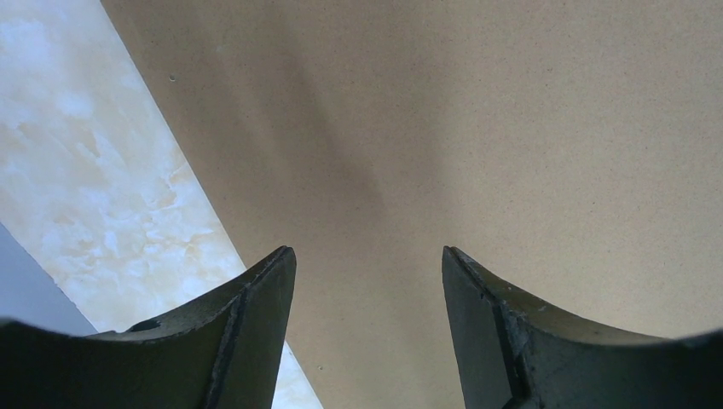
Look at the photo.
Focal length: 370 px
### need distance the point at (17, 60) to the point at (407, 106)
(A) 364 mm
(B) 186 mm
(B)

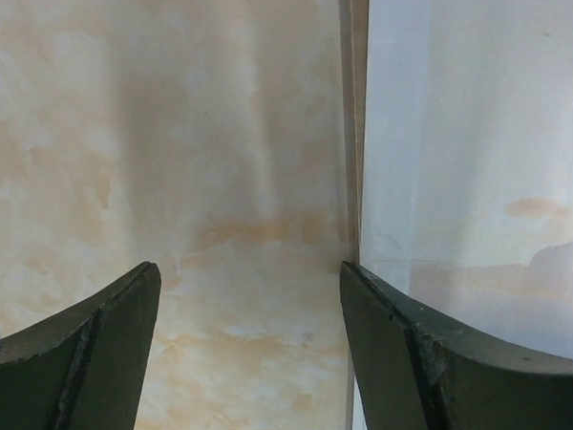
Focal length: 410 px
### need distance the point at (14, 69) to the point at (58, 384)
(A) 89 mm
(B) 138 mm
(B)

